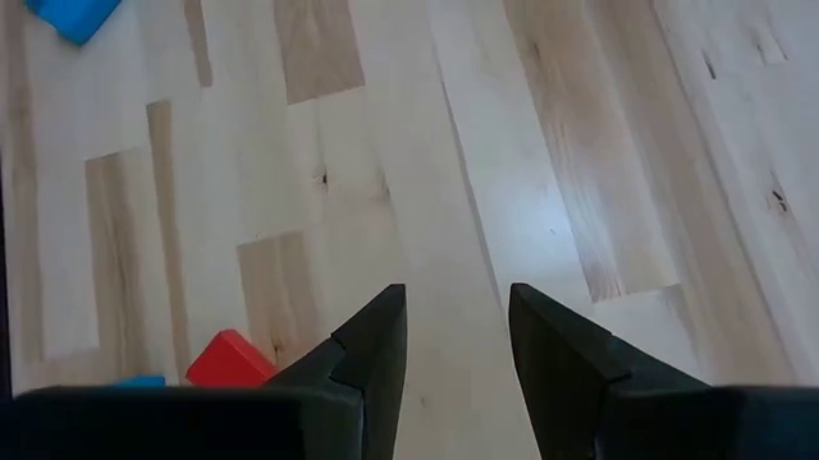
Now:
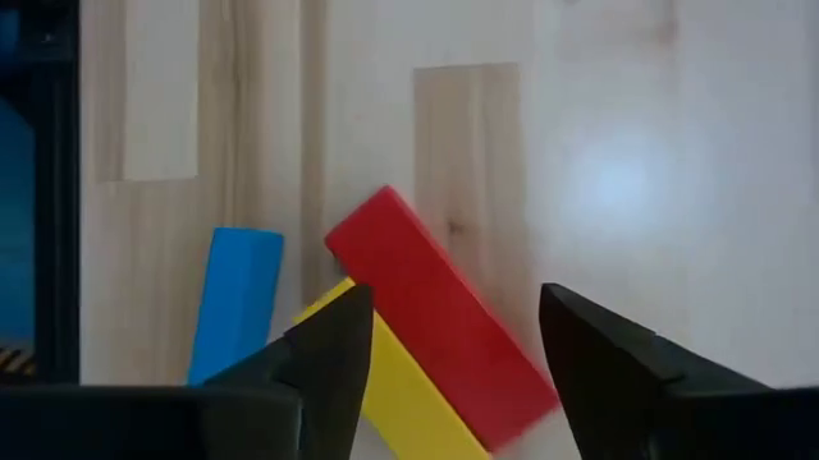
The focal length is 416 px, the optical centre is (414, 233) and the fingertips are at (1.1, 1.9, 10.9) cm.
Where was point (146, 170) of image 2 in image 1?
[60, 349]
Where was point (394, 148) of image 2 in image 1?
[231, 301]
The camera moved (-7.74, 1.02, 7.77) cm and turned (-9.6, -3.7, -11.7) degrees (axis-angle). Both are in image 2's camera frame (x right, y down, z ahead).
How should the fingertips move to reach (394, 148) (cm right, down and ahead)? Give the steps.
In image 1: (231, 301)
Lens distortion: small
Without the rotation = (231, 301) rotated by (9.6, 3.7, 11.7) degrees = (260, 196)
Shift in x = 260 − 394 = -134 px
Pixels from centre = 260 − 414 = -154 px
Depth = (focal length × move right − pixels from centre × move ahead) ÷ shift = (416 × (-7.74) − (-154) × 7.77) ÷ (-134) = (-3219.84 − (-1196.58)) ÷ (-134) = -2023.26 ÷ (-134) = 15.1 cm
Right of the camera = (x − centre x) × depth ÷ focal length = (394 − 414) × 15.1 ÷ 416 = -0.7 cm
Down from the camera = (y − centre y) × depth ÷ focal length = (148 − 233) × 15.1 ÷ 416 = -3.1 cm
From the fingertips = (right, down, depth) − fingertips = (-0.7, -3.1, 15.1) − (1.1, 1.9, 10.9) = (-1.8, -5.0, 4.2) cm
Would closing now pinch that exact spot? no
